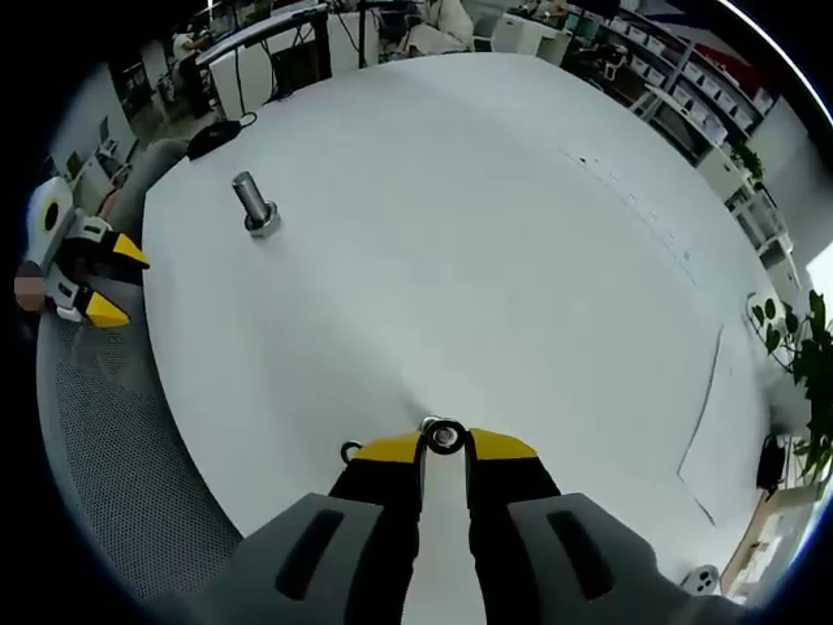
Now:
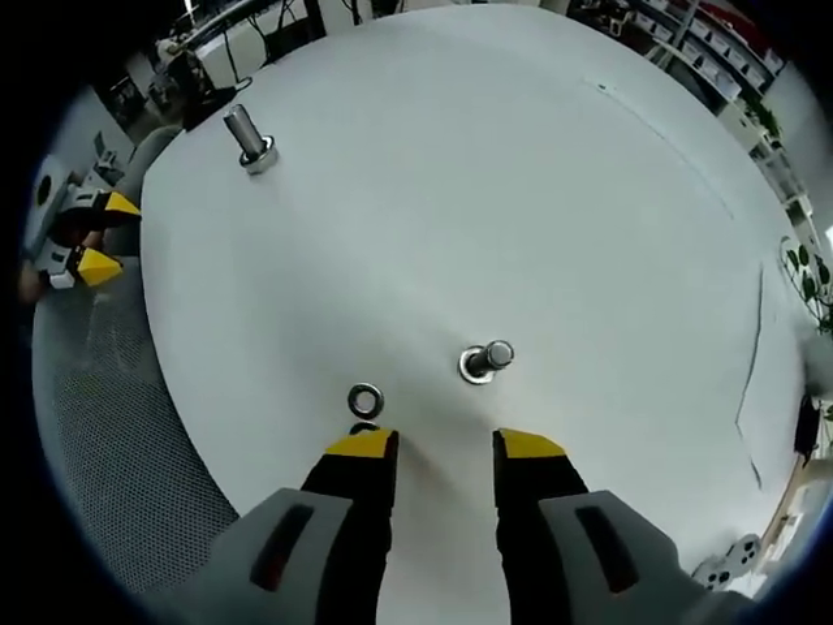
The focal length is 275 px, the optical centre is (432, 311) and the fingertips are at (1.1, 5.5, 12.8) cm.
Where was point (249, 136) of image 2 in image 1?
[255, 203]
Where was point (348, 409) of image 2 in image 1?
[340, 458]
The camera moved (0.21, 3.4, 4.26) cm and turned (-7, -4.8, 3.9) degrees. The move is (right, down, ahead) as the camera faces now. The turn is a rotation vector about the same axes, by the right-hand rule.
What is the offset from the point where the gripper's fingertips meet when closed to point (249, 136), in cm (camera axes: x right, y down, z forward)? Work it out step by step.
Match in image 1: (255, 203)
Lens distortion: too large to triangulate
Depth ≈ 15.1 cm
Right of the camera ≈ -14.9 cm
Down from the camera ≈ -14.3 cm
Offset = (right, down, depth) - fingertips = (-14.9, -14.3, 15.1) - (1.1, 5.5, 12.8) = (-16.0, -19.8, 2.3) cm
If I closed now, would that point be between the fingertips? no
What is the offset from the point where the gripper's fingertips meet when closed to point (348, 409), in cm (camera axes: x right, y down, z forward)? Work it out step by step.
Match in image 1: (340, 458)
Lens distortion: too large to triangulate
Depth ≈ 13.8 cm
Right of the camera ≈ -4.6 cm
Down from the camera ≈ 5.3 cm
Offset = (right, down, depth) - fingertips = (-4.6, 5.3, 13.8) - (1.1, 5.5, 12.8) = (-5.7, -0.2, 1.0) cm
If I closed now, would that point be between the fingertips? no
